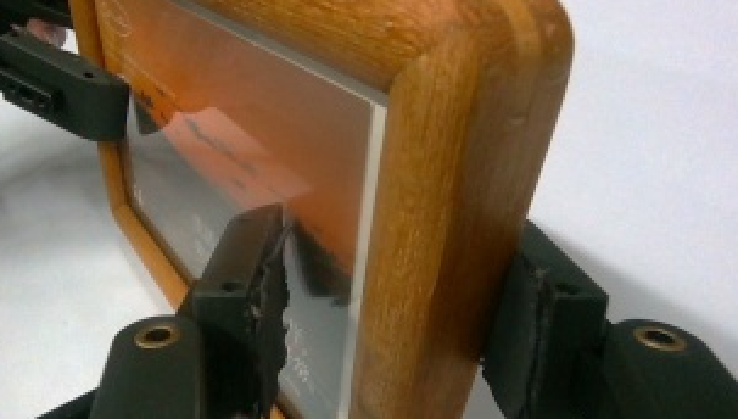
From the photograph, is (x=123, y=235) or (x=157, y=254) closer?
(x=157, y=254)

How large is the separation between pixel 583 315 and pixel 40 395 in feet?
0.599

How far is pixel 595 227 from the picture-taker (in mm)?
177

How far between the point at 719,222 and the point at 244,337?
0.158 m

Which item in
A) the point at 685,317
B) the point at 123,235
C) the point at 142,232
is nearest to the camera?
the point at 685,317

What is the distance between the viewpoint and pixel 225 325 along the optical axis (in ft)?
0.228

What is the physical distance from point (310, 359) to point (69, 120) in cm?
12.6

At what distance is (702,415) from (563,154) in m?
0.154

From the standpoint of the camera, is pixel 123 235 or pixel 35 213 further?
pixel 35 213

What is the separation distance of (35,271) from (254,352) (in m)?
0.197

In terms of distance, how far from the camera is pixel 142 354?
6.2cm

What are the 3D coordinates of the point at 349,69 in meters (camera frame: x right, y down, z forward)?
(-0.003, -0.018, 0.068)

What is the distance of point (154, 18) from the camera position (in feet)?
0.418

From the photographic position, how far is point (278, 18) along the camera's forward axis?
75 mm

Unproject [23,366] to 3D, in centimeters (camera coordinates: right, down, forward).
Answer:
(-12.8, 5.8, 18.3)

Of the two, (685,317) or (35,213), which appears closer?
(685,317)

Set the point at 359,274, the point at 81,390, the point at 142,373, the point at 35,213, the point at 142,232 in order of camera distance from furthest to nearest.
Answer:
the point at 35,213, the point at 142,232, the point at 81,390, the point at 359,274, the point at 142,373

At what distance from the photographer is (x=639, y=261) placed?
0.165 m

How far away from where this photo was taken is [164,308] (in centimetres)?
19.0

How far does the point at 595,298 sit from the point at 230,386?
5.1 centimetres

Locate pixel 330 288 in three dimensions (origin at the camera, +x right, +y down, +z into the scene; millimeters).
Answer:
(-7, 13, 87)

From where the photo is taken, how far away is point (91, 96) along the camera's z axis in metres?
0.160

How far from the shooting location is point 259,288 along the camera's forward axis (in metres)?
0.075
